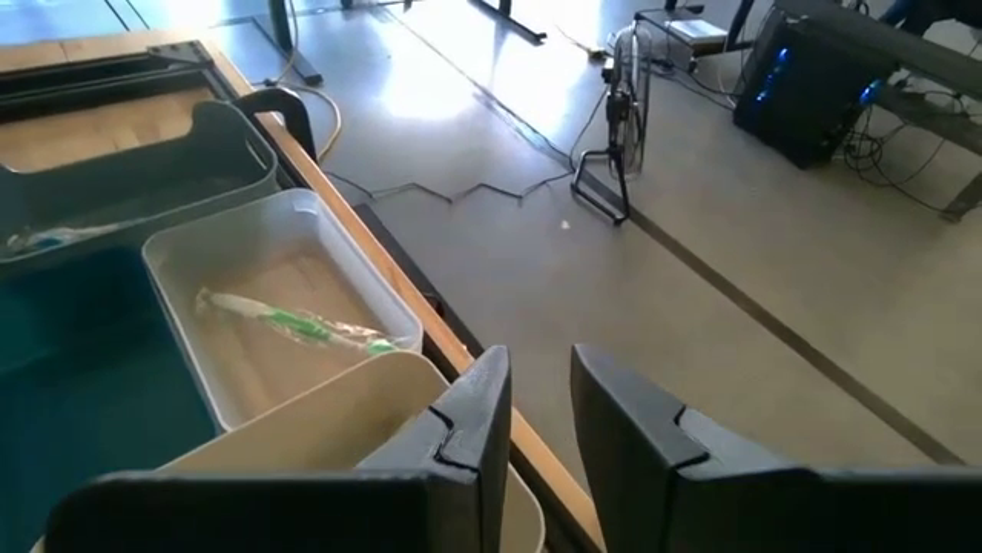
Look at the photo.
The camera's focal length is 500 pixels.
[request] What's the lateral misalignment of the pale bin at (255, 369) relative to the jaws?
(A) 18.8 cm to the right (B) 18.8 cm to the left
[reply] B
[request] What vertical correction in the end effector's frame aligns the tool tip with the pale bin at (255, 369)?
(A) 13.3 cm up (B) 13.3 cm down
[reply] B
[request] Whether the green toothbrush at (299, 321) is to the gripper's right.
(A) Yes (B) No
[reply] B
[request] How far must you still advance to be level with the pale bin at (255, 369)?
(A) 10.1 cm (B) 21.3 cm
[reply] B
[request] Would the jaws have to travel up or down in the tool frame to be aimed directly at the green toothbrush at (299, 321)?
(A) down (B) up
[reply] A
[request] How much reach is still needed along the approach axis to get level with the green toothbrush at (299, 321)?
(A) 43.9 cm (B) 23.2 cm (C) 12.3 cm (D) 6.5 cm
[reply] B
